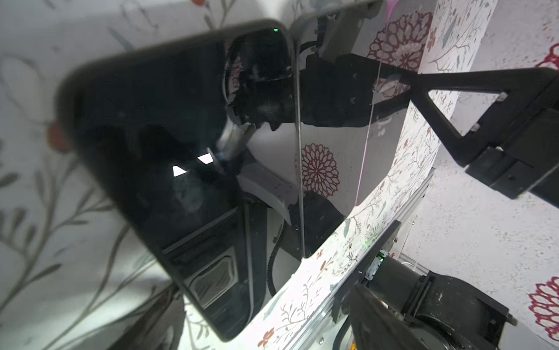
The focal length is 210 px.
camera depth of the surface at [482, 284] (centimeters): 55.3
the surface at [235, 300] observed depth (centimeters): 11.6
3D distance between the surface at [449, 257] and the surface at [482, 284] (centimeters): 7.8
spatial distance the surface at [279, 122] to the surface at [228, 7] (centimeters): 4.1
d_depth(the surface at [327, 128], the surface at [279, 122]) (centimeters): 2.6
